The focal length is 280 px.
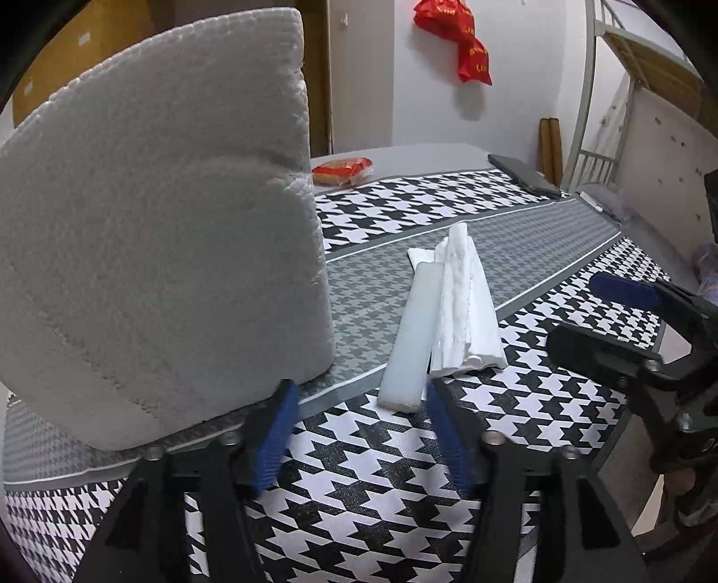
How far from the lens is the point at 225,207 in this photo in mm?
69

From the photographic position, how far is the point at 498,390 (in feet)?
0.452

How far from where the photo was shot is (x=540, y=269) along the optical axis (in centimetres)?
21.7

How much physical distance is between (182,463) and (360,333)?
12.8cm

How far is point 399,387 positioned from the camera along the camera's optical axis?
0.436 feet

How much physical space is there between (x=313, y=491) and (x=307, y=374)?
2.44 inches

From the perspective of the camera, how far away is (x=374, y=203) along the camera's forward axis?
29.9 cm

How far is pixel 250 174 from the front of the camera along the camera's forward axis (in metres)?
0.068

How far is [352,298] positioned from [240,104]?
15.1cm

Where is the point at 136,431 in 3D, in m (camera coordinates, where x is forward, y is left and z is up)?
(0.097, 0.119, -0.071)

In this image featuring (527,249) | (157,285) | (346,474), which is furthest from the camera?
(527,249)

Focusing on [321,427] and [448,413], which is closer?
[448,413]

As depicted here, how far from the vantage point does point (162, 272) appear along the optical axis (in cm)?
6.8

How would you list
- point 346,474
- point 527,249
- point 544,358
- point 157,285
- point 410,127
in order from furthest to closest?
point 410,127 → point 527,249 → point 544,358 → point 346,474 → point 157,285

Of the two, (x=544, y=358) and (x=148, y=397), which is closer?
(x=148, y=397)

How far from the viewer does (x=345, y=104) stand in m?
1.511

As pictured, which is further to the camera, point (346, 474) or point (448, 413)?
point (346, 474)

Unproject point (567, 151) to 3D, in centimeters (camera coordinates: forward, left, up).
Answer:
(159.5, -172.0, 121.3)

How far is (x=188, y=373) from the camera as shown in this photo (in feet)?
0.315

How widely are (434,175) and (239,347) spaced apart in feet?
1.200

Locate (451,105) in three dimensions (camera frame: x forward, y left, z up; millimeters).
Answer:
(1199, -496, 1023)

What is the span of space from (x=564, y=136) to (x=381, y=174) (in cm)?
235.0

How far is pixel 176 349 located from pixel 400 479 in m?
0.113
